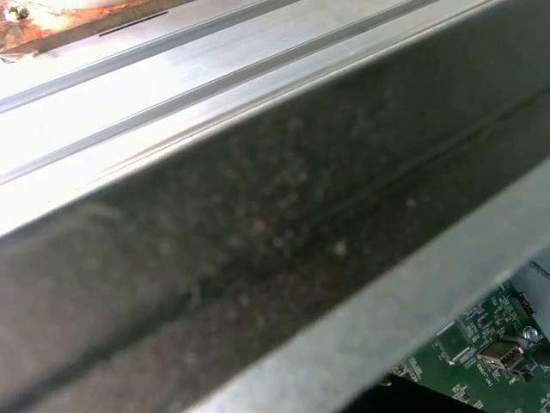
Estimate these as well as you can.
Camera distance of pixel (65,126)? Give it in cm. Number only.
18.0

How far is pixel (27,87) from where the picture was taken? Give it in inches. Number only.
7.2

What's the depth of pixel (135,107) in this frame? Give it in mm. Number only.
189

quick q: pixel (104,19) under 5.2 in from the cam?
no

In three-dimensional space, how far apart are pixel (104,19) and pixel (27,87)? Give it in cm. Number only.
5.8

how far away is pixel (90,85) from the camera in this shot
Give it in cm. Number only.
18.8

